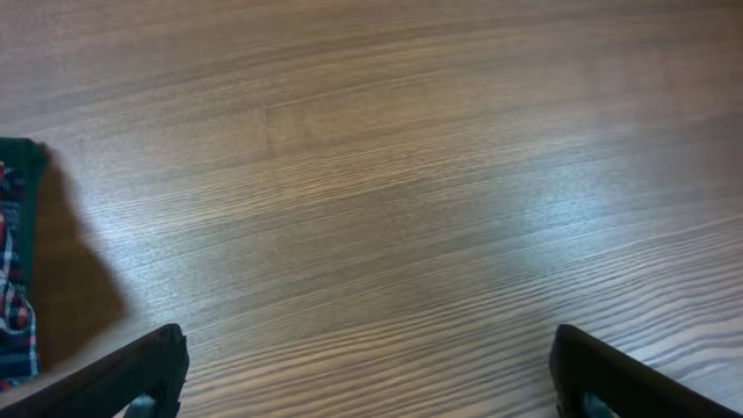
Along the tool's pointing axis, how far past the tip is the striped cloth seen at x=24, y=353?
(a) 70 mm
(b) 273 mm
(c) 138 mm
c
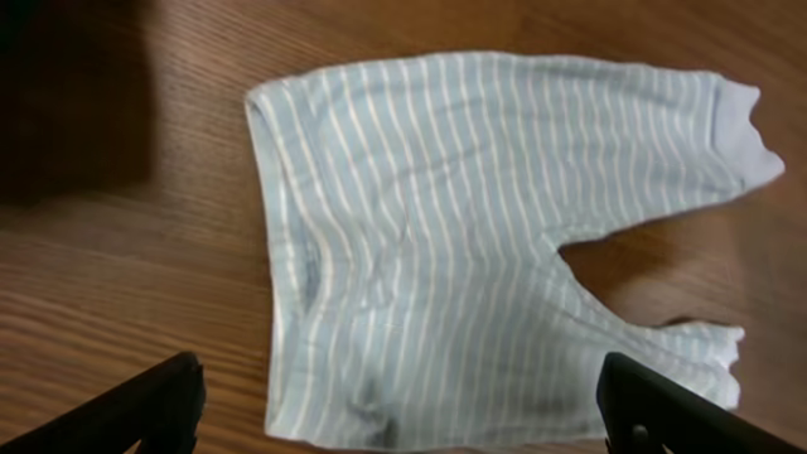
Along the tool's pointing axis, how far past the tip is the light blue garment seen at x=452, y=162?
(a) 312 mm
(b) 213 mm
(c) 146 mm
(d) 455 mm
c
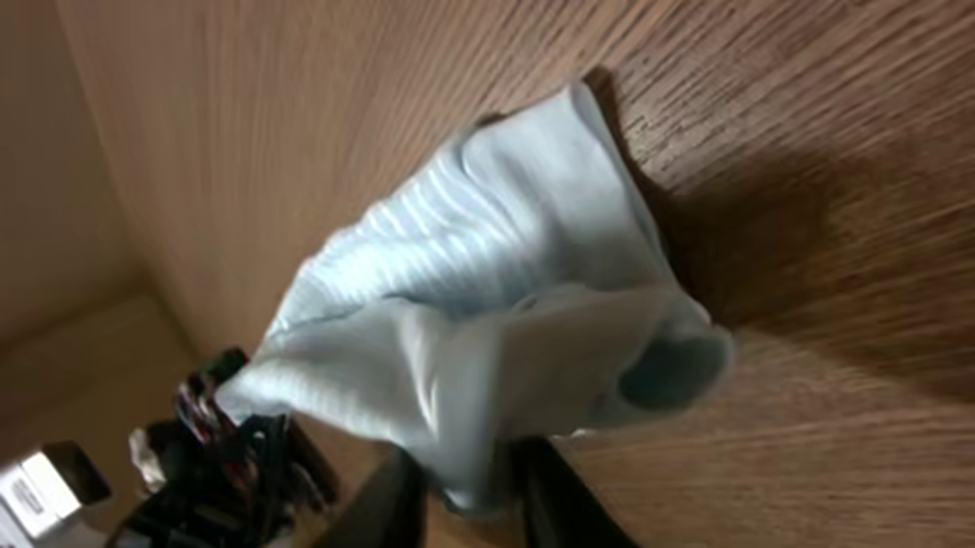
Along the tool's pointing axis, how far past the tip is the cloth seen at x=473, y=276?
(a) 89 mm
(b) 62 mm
b
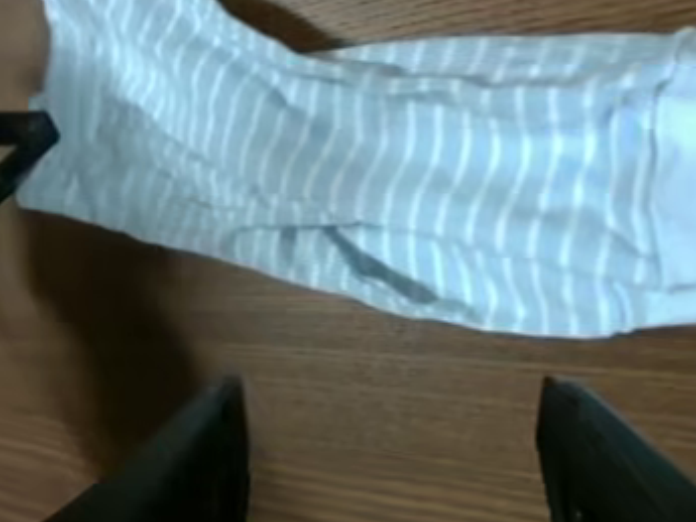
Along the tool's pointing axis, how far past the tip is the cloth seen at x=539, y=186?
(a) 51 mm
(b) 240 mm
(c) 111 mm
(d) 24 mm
c
